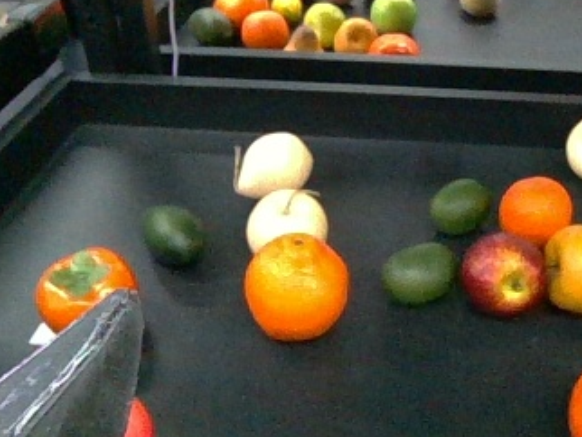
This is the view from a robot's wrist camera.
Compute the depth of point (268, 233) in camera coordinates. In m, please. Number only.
0.75
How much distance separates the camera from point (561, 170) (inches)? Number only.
35
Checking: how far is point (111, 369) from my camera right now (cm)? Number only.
10
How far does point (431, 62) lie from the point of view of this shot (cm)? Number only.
103
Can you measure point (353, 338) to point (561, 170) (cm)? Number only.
39
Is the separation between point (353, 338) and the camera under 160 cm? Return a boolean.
True
